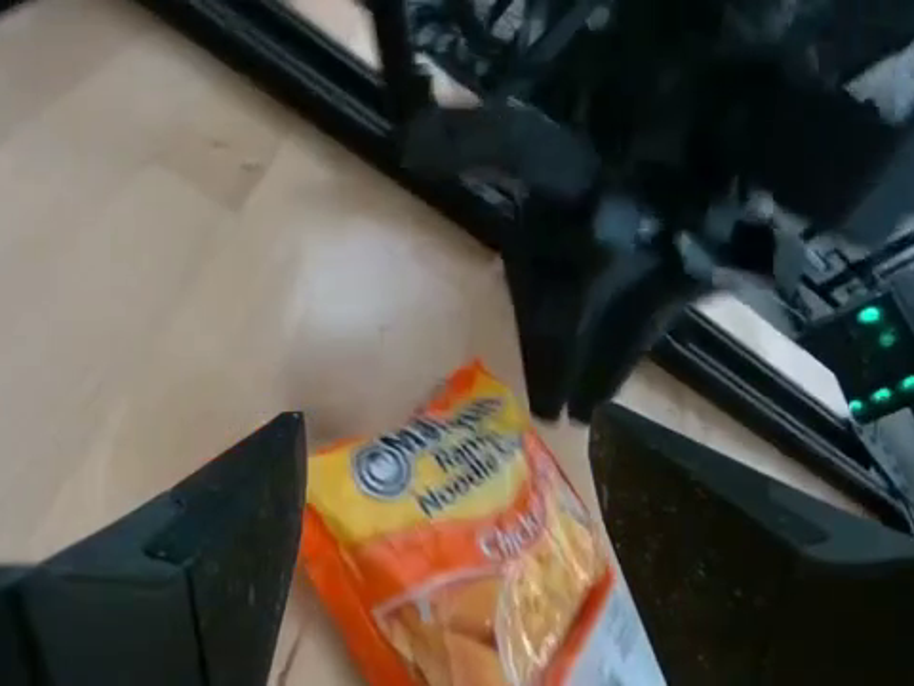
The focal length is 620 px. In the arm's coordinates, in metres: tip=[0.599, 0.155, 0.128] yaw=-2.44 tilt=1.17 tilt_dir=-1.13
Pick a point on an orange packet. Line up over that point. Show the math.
Orange packet: pixel (463, 544)
Where the gripper would land: (196, 636)
Gap right in the image ≈ 0.075 m
Gap up in the image ≈ 0.032 m
Image right, in the arm's axes = (cos(yaw), sin(yaw)) = (cos(-2.44), sin(-2.44)) = (-0.764, -0.645)
Image up, in the arm's axes = (-sin(yaw), cos(yaw)) = (0.645, -0.764)
Move = gap right * image right + gap up * image up = 0.075 * (-0.764, -0.645) + 0.032 * (0.645, -0.764) = (-0.037, -0.073) m
Target = tip + move = (0.599, 0.155) + (-0.037, -0.073) = (0.562, 0.082) m
Length of the move = sqrt((-0.037)^2 + (-0.073)^2) = 0.082 m
Lined up to begin with (within 0.02 m)? 0.082 >= 0.02, so no
